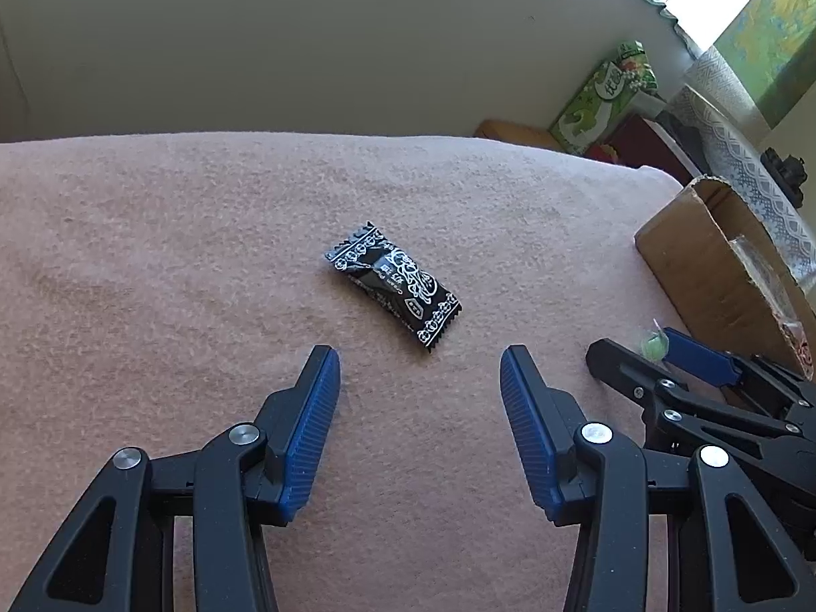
What size is the small black packet along its longest edge?
(A) 8.4cm (B) 2.9cm (C) 4.9cm
Answer: (C) 4.9cm
Camera-to-small black packet range?
(A) 15.0cm (B) 6.9cm
Answer: (A) 15.0cm
In the real world, how wide is the small black packet in centimetres?
Answer: 2.1cm
Estimate how far from the lens the pink cloth is.
(A) 5.9cm (B) 9.9cm
Answer: (B) 9.9cm
Find the real distance, not the image one, between the small black packet located at x=370, y=259 and the cardboard box located at x=682, y=243.
(A) 3.0cm (B) 5.7cm (C) 20.4cm (D) 10.8cm
Answer: (C) 20.4cm
Find the distance between the cardboard box located at x=682, y=243 and the camera.
(A) 14.8cm (B) 22.8cm
Answer: (B) 22.8cm
